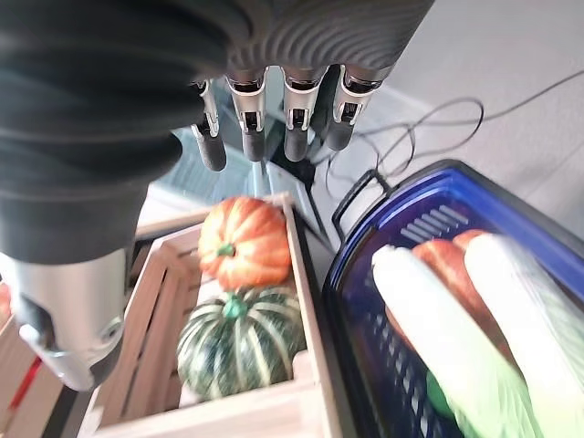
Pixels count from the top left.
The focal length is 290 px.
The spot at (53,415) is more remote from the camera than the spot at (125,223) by 38.0 cm.
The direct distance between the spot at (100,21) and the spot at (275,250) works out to 53.4 cm.
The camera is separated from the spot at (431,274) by 38.8 cm.
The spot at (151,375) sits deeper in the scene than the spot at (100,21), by 51.2 cm.
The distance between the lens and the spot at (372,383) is 43.0 cm.
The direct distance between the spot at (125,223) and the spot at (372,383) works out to 46.2 cm.
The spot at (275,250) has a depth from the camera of 57.1 cm.
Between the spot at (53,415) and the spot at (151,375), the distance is 15.1 cm.
